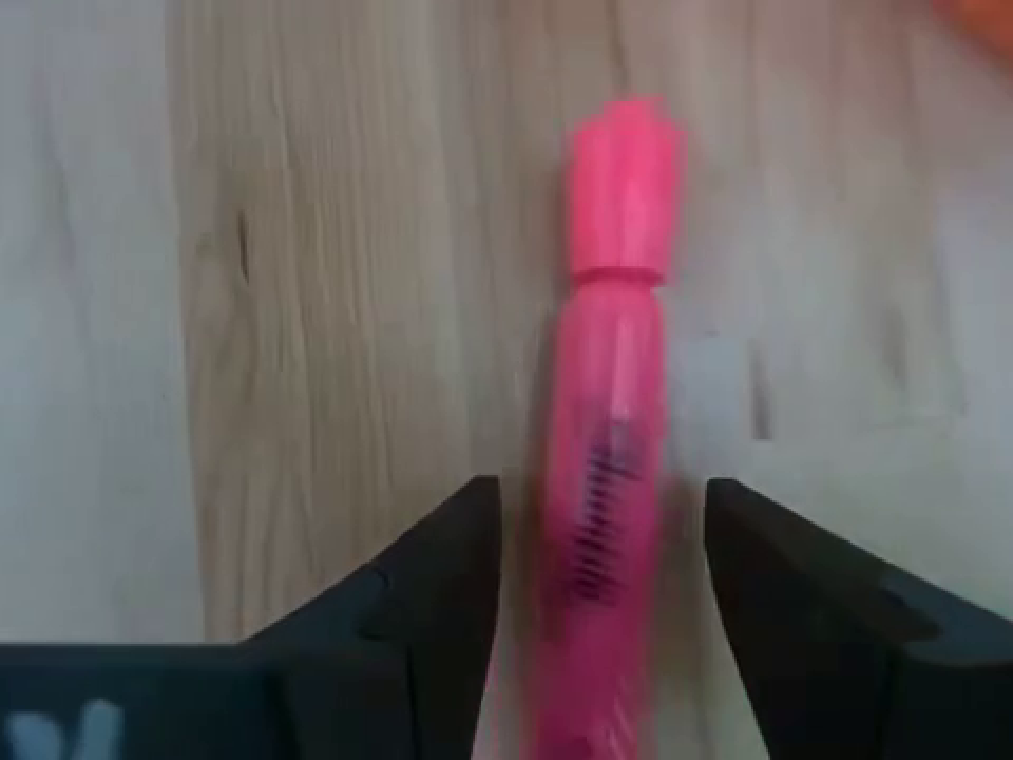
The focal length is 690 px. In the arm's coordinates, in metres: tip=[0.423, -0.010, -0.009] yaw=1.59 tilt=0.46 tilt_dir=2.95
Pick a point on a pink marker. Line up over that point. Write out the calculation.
Pink marker: at (600, 423)
Going straight down, the gripper lands at: (604, 499)
Gap right in the image ≈ -0.003 m
Gap up in the image ≈ 0.011 m
Image right, in the arm's axes = (cos(yaw), sin(yaw)) = (cos(1.59), sin(1.59)) = (-0.019, 1.000)
Image up, in the arm's axes = (-sin(yaw), cos(yaw)) = (-1.000, -0.019)
Move = gap right × image right + gap up × image up = -0.003 × (-0.019, 1.000) + 0.011 × (-1.000, -0.019) = (-0.011, -0.003) m
Target = tip + move = (0.423, -0.010) + (-0.011, -0.003) = (0.412, -0.013) m
Length of the move = √((-0.011)² + (-0.003)²) = 0.011 m
Already lined up (within 0.02 m)? 0.011 < 0.02, so yes
